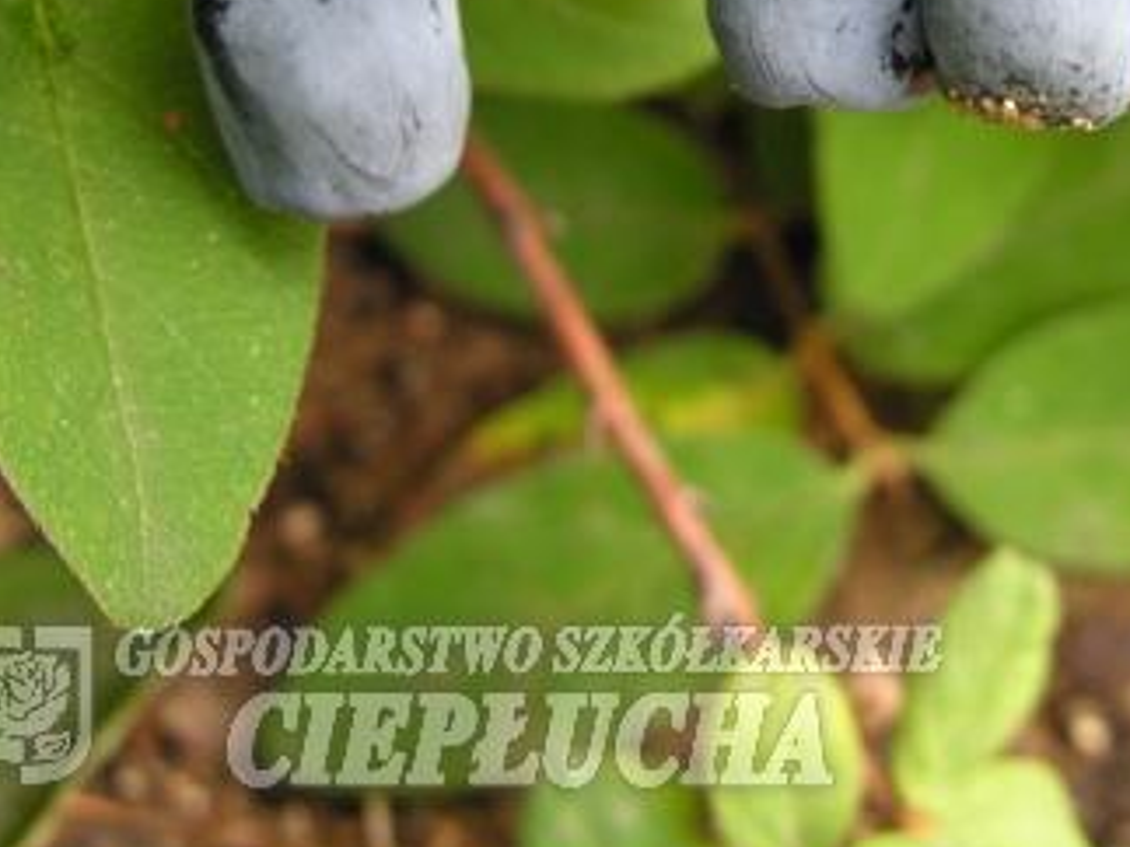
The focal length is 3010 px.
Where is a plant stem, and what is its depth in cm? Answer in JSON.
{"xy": [606, 390], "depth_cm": 18.6}
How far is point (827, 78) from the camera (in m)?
0.13
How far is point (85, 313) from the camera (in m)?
0.14
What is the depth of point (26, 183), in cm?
13.8
